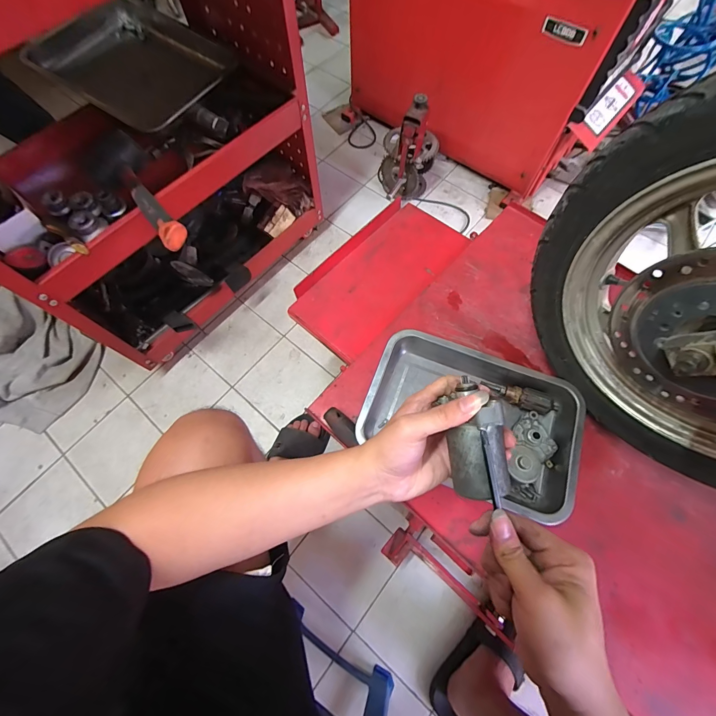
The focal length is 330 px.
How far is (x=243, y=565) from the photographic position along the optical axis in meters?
0.345

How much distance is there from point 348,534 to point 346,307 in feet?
1.656

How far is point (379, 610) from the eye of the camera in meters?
0.704

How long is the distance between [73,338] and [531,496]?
1137mm

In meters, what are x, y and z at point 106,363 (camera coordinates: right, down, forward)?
(-0.693, 0.014, 0.916)

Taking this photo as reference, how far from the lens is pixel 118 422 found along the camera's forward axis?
86.6cm

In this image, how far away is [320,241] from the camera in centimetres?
108.5

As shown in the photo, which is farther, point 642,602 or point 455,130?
point 455,130

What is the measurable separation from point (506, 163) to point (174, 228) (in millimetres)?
1096

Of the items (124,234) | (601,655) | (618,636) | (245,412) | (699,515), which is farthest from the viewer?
(245,412)

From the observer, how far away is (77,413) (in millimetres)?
874

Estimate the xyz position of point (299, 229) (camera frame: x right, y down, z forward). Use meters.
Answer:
(-0.175, -0.385, 0.998)

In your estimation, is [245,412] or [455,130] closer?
[245,412]

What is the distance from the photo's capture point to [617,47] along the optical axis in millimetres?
720

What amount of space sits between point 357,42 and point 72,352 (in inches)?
51.60

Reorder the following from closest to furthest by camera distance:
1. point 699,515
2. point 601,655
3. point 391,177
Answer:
point 601,655 < point 699,515 < point 391,177

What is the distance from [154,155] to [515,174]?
104.7cm

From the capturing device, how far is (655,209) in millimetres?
350

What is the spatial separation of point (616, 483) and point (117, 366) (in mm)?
1140

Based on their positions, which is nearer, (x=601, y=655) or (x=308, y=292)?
(x=601, y=655)

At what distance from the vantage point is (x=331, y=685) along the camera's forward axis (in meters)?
0.654

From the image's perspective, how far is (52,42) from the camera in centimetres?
67.3

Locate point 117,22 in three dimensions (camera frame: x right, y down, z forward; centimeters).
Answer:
(-56.5, -78.9, 78.1)
